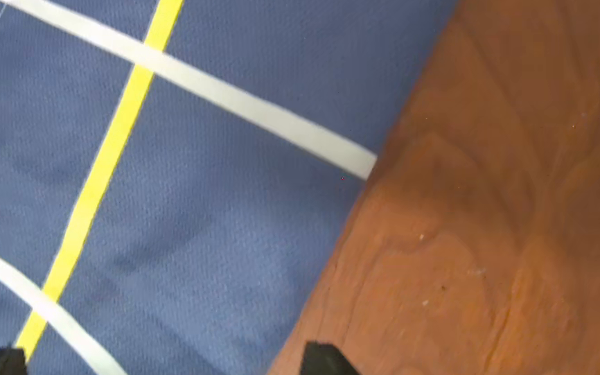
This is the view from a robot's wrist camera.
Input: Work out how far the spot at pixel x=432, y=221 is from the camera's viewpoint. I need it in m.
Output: 0.179m.
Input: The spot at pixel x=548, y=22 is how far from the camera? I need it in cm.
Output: 17.2cm.
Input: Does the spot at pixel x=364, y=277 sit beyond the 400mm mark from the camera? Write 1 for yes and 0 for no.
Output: 0
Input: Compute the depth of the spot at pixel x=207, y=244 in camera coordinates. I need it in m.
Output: 0.180m.
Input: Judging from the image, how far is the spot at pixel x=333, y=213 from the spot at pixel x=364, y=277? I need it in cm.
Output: 2.3cm.
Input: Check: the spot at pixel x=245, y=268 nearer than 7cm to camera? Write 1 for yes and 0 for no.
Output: 0
